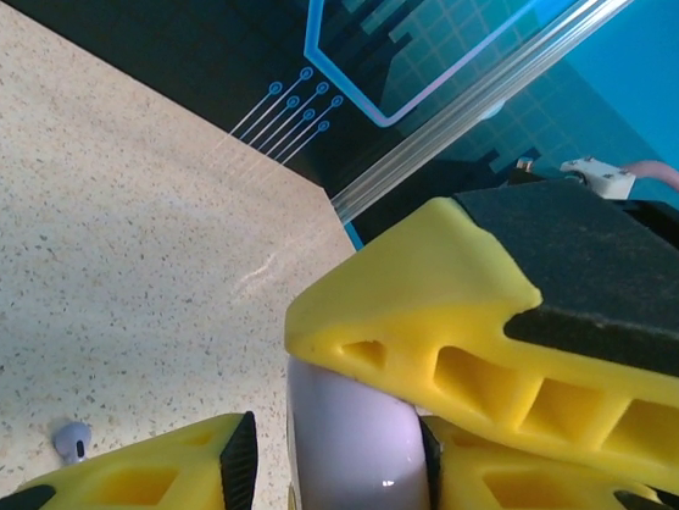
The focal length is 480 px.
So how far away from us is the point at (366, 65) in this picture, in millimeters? 632 mm
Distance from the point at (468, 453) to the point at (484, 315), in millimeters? 26 mm
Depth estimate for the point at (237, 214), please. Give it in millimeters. 504 mm
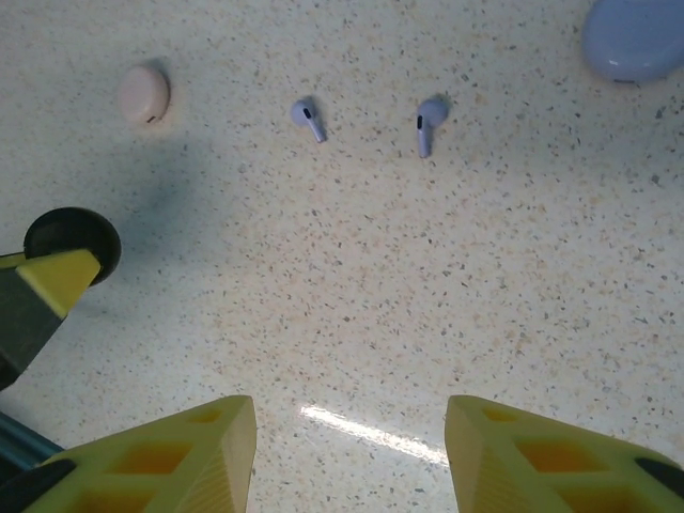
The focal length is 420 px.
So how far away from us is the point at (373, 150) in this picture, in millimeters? 265 mm
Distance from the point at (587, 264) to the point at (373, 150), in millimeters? 138 mm
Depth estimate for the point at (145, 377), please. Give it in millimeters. 355 mm
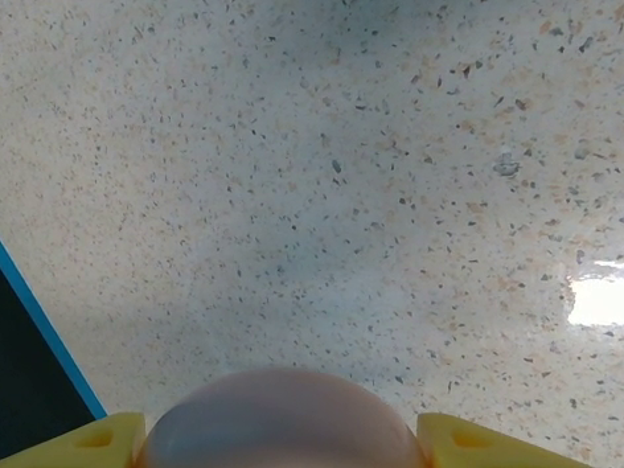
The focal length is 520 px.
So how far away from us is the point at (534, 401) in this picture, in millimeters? 204 mm
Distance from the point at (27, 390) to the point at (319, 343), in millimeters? 426 mm
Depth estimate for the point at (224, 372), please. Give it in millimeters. 332 mm
